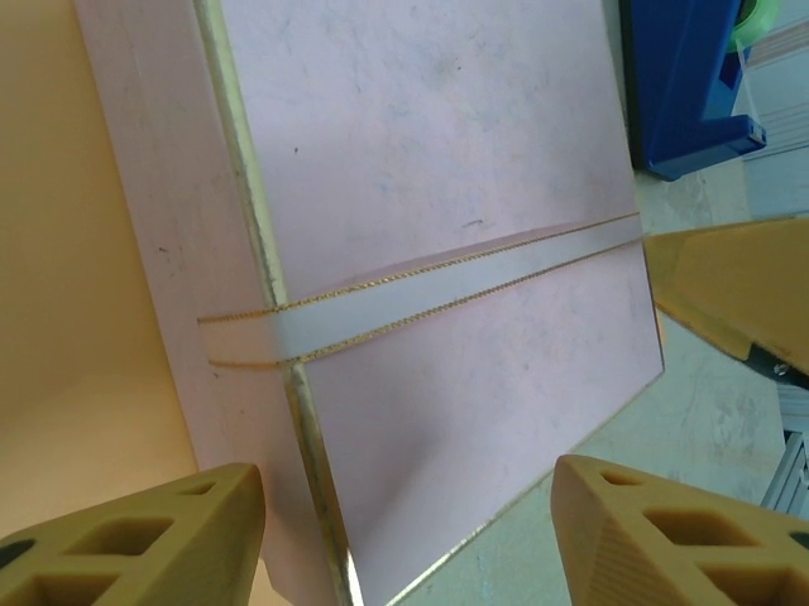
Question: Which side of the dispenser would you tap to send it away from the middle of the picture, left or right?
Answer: left

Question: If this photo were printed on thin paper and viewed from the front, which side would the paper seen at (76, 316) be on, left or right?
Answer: left

